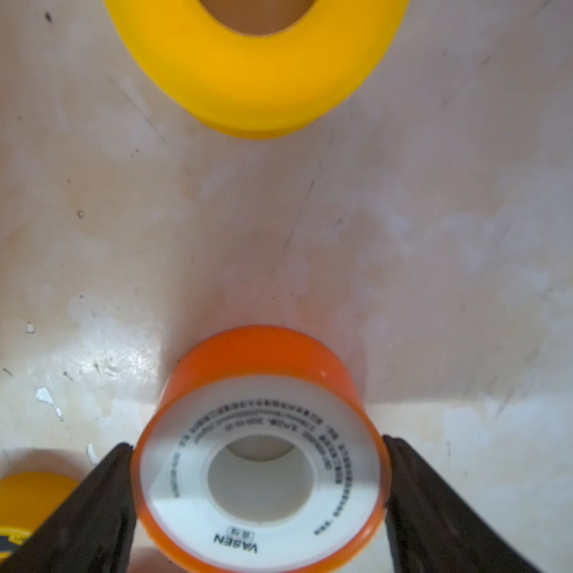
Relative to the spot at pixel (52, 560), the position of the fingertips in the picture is higher.
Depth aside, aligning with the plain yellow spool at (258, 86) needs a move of 0.1 centimetres left and 9.1 centimetres up.
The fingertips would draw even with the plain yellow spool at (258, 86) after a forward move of 0.9 centimetres.
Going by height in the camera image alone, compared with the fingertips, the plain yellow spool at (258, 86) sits higher.
